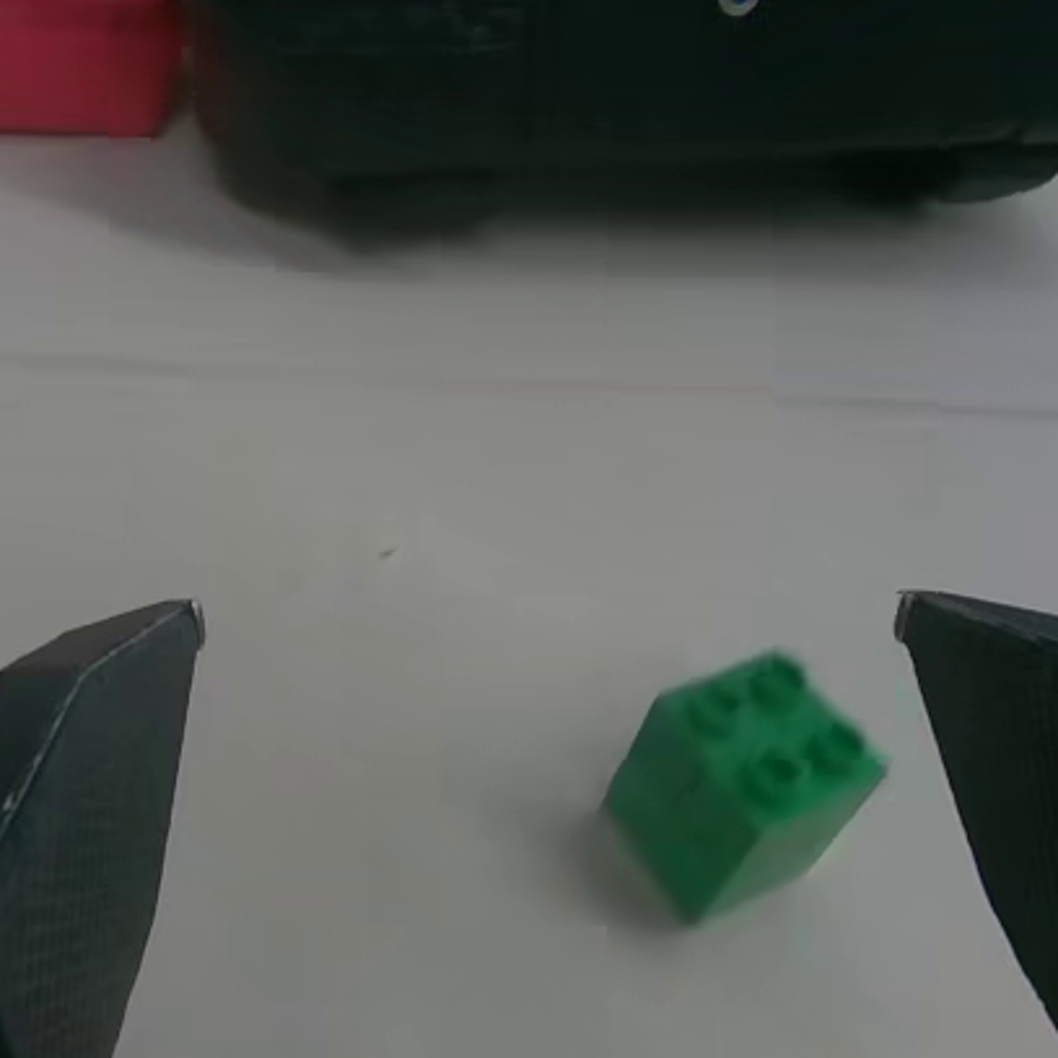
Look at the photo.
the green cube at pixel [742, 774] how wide ~4.1 cm
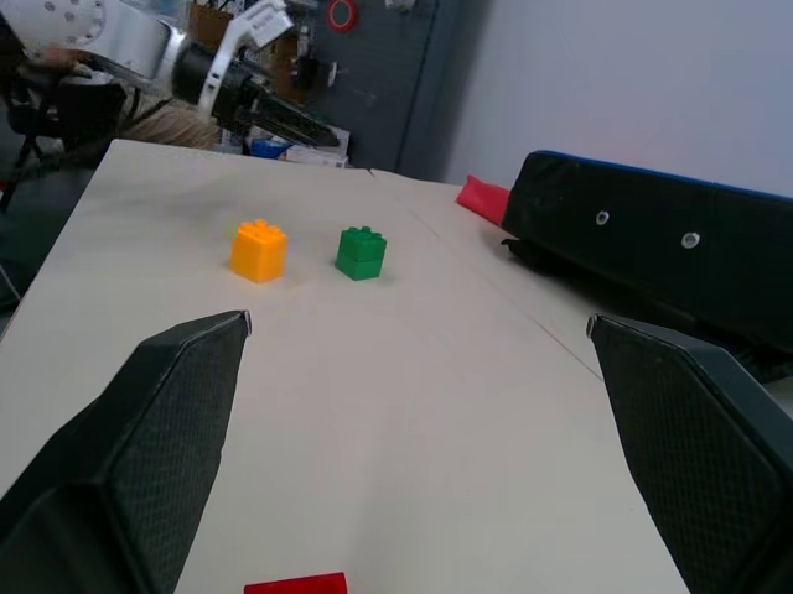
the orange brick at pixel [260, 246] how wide ~4.2 cm
